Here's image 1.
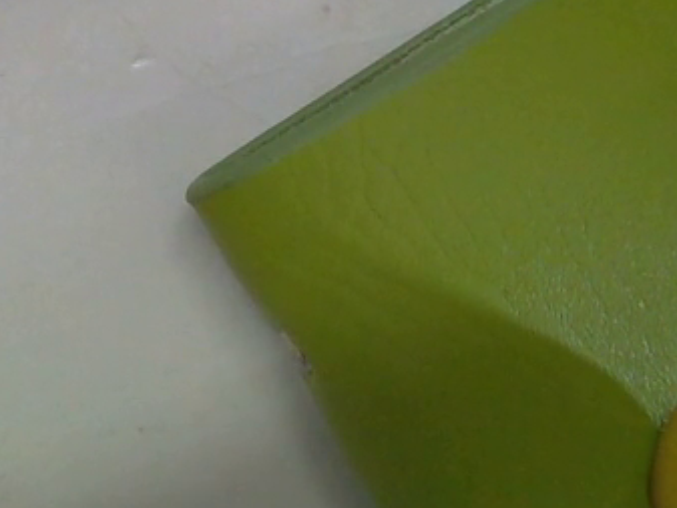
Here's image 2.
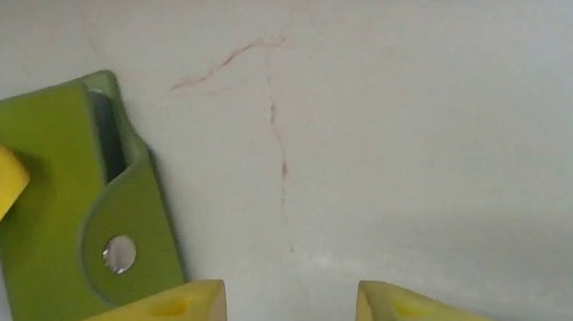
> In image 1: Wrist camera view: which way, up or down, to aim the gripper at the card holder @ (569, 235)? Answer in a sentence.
To line up on the card holder @ (569, 235), the camera view shows the gripper should go up.
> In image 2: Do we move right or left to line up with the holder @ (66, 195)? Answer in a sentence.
To center on the holder @ (66, 195), the arm must translate left.
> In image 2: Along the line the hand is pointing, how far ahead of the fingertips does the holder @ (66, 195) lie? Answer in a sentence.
Only counting the approach direction, the holder @ (66, 195) is forward of the fingertip plane by 7.6 centimeters.
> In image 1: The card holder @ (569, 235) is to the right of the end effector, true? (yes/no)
yes
